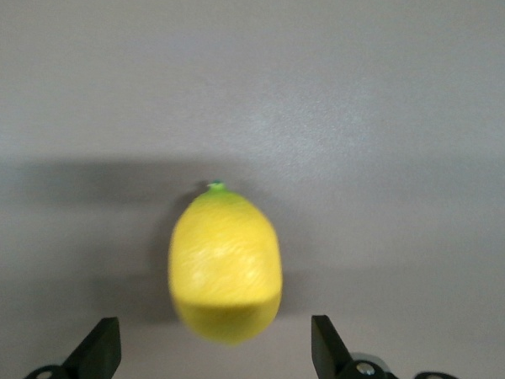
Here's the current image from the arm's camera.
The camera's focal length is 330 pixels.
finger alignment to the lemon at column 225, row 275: Right: 0.5 cm; up: 2.8 cm.
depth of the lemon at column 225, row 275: 14.8 cm.
